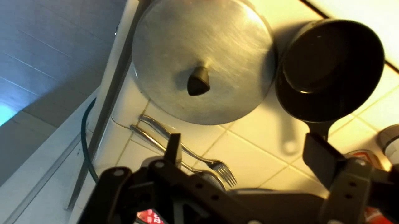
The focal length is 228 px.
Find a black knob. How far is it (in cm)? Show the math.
Position in the image: (198, 82)
Edge pixels: (187, 82), (208, 79)
Size in pixels = sqrt((208 - 187)^2 + (82 - 79)^2) = 21 px
True size: about 2.0 cm
Depth = focal length * true size / size in pixels = 228 * 2.0 / 21 = 21.7 cm
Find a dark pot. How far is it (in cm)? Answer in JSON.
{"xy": [334, 71], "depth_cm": 24.3}
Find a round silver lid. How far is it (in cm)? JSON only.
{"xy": [230, 46], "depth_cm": 22.2}
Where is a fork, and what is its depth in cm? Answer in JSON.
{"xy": [220, 169], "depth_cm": 36.4}
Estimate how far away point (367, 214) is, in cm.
26.9
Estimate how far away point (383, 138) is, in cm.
27.7
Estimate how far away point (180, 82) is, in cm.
25.4
